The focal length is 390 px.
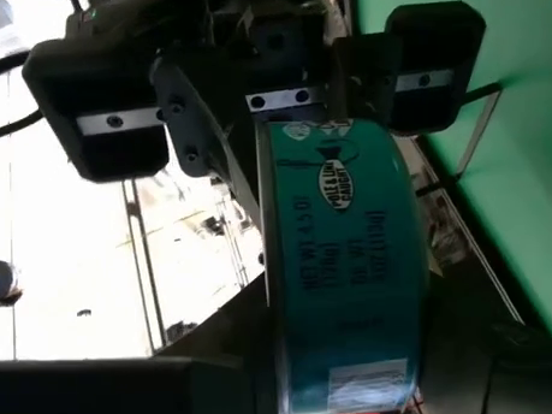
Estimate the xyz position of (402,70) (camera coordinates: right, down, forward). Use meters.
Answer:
(0.056, -0.060, 0.167)

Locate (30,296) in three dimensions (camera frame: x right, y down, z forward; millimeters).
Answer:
(-1687, 621, 2828)

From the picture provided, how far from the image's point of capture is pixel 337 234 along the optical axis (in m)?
0.081

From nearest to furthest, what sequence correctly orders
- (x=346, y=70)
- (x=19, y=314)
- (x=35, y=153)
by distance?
(x=346, y=70) < (x=19, y=314) < (x=35, y=153)

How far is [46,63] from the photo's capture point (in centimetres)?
14.8

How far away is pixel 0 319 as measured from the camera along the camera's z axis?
2747 millimetres

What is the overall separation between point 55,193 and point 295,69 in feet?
11.242

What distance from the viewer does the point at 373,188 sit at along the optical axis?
8.5cm

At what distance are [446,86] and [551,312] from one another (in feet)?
1.244

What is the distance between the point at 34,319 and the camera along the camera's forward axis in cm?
278.5

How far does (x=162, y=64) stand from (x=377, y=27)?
0.562 meters

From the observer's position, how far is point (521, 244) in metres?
0.426

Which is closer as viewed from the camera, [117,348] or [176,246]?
[117,348]

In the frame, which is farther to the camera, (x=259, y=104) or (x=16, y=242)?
(x=16, y=242)

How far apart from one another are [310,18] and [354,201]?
0.108 m

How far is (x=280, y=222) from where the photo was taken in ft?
0.272

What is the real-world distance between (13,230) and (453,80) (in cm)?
342.2

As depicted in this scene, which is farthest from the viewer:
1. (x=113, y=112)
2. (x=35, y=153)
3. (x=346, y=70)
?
(x=35, y=153)

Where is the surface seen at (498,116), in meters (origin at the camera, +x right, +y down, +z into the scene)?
(0.226, -0.092, 0.375)

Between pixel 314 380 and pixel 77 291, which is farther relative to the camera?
pixel 77 291

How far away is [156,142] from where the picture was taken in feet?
0.608

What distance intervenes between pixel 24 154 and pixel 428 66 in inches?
142.43

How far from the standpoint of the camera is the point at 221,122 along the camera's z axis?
132 mm
